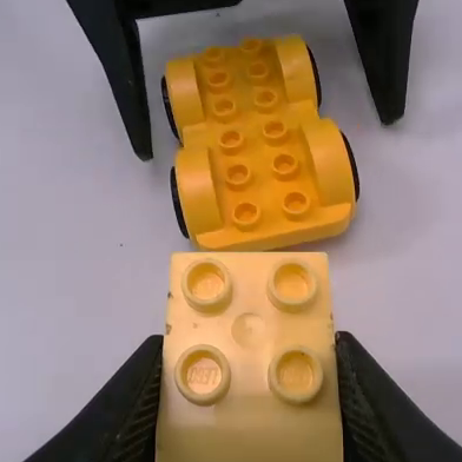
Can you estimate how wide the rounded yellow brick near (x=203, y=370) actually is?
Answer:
Approximately 1.0 cm.
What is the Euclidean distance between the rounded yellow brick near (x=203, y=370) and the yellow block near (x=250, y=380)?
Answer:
Approximately 0.9 cm.
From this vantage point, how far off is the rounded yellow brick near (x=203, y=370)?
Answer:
Approximately 8.3 cm.
